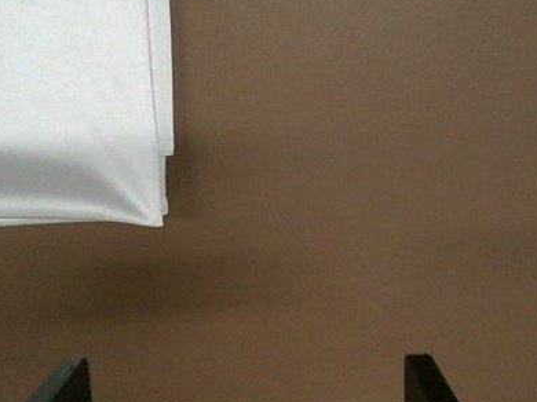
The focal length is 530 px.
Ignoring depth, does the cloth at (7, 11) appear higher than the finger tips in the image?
Yes

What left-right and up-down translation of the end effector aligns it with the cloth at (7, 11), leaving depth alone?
Left 14.8 centimetres, up 13.3 centimetres

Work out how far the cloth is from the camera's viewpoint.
30.6 centimetres

